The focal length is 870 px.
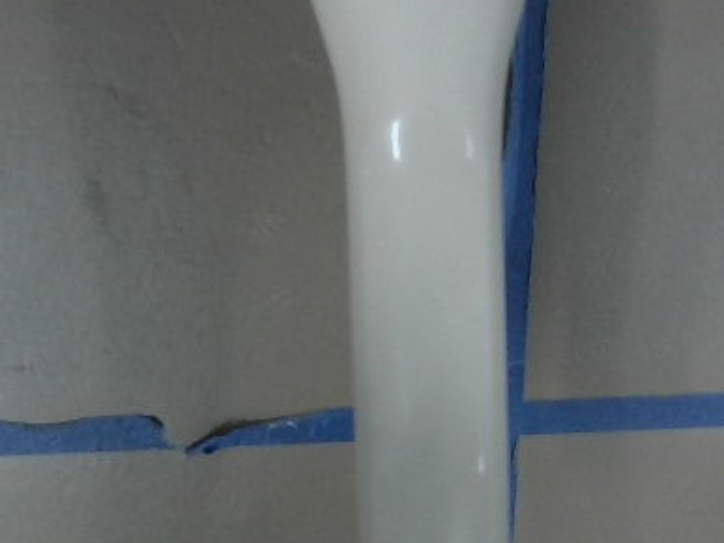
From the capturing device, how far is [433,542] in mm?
134

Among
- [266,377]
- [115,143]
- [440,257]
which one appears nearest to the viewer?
[440,257]

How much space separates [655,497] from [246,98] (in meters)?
0.147

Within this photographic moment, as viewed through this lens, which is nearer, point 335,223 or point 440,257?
point 440,257

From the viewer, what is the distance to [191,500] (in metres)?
0.219

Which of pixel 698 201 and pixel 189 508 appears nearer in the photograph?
pixel 698 201

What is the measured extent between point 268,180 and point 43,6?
0.187 feet

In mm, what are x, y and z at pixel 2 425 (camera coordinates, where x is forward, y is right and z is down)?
(208, -87, 37)

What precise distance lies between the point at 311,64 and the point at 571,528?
0.452 ft

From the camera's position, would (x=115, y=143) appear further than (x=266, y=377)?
No

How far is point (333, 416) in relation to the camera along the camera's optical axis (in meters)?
0.213

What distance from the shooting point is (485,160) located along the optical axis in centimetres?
13.4

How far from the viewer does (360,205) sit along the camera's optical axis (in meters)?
0.135

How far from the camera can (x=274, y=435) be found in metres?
0.214

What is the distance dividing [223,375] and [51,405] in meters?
0.042

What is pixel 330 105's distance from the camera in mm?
187

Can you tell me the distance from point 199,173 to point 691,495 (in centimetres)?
15.2

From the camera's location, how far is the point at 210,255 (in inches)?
7.75

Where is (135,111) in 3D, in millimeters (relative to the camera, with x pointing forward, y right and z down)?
(185, -48, -34)

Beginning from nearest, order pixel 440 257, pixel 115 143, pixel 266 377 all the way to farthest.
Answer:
pixel 440 257 < pixel 115 143 < pixel 266 377

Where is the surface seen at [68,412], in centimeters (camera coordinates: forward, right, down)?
(20.8, -7.1, 3.4)

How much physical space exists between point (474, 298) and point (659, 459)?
11.6 cm

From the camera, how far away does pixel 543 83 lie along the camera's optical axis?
188mm
